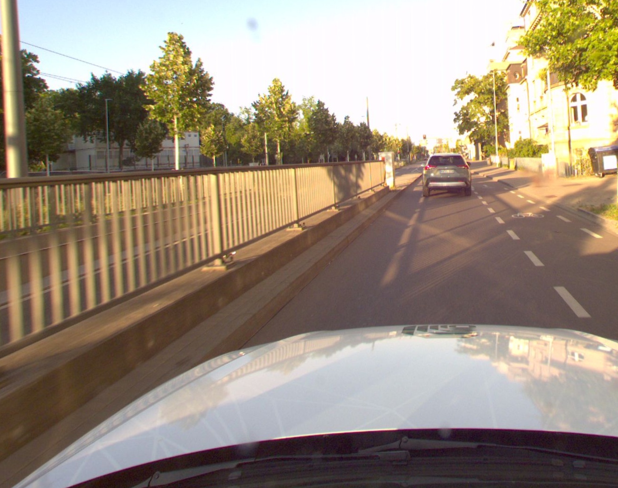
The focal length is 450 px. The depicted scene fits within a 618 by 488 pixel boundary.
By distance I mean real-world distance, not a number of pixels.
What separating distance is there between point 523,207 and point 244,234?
9.47 m

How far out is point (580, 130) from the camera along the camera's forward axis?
74.3 feet

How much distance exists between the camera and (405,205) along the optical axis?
48.3 ft

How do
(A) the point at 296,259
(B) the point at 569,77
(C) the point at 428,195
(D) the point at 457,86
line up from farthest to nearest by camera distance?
(D) the point at 457,86 > (C) the point at 428,195 > (B) the point at 569,77 > (A) the point at 296,259

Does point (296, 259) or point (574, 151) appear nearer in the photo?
point (296, 259)

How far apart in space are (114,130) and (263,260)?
2757 inches

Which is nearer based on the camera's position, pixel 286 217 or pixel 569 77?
pixel 286 217

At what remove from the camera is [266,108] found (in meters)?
26.6

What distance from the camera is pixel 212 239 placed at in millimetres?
5045

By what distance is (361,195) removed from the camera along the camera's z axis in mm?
14044

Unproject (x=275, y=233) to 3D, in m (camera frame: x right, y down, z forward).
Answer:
(-0.41, -0.15, 6.52)

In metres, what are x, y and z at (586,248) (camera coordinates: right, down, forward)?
(4.41, 0.18, 6.64)

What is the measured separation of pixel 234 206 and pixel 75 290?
230 cm

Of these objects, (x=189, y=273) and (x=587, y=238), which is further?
(x=587, y=238)

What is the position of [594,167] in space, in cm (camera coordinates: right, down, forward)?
(1331, -326, 1887)

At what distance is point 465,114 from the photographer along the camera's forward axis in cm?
5936

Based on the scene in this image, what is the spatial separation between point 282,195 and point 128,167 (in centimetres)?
7224

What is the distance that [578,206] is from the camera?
10.6 metres

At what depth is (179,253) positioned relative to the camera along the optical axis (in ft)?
14.8

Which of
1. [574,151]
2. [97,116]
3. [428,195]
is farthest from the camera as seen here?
[97,116]

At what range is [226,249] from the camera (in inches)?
210

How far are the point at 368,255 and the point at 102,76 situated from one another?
70.3 metres

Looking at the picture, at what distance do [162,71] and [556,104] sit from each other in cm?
2116
